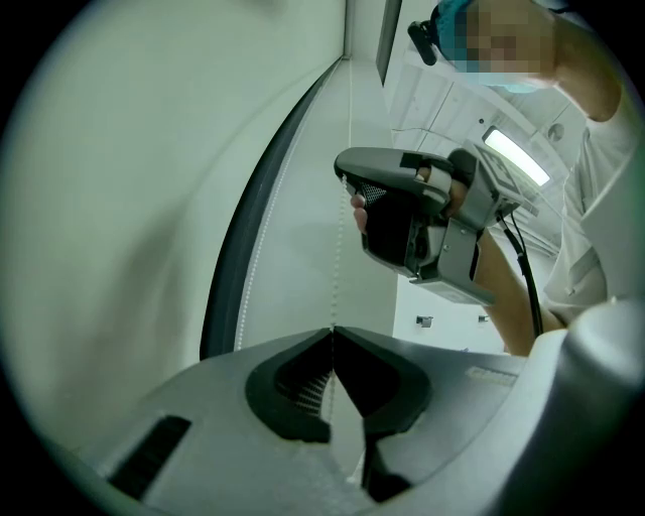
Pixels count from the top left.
Question: Tell me which of the point at (238,326) and the point at (339,126) is more distant from the lens.
Answer: The point at (339,126).

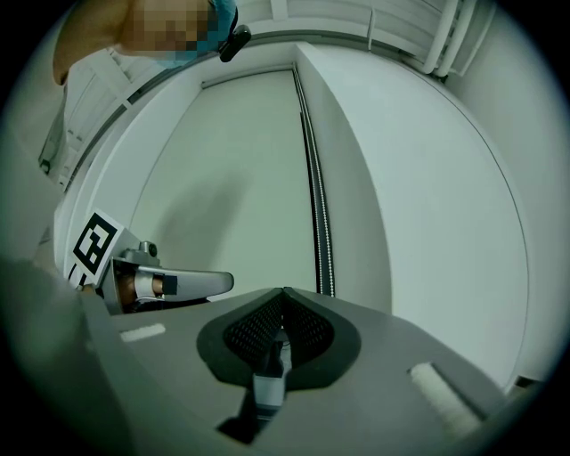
Question: Tell me which of the point at (281,123) and the point at (263,239) is more distant from the lens.
Answer: The point at (281,123).

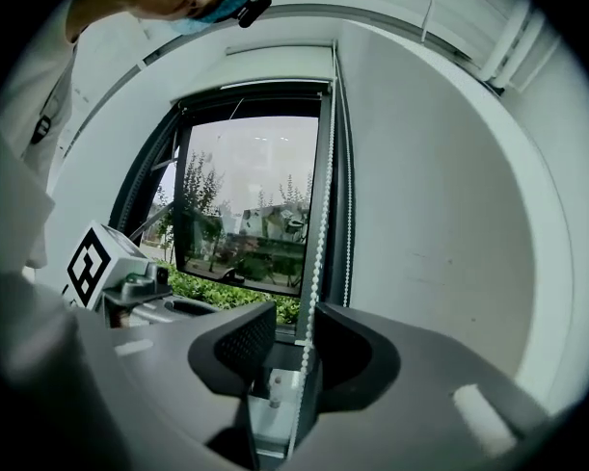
Question: Tell me which of the point at (205,222) and the point at (322,174) is more distant from the lens.
Answer: The point at (205,222).

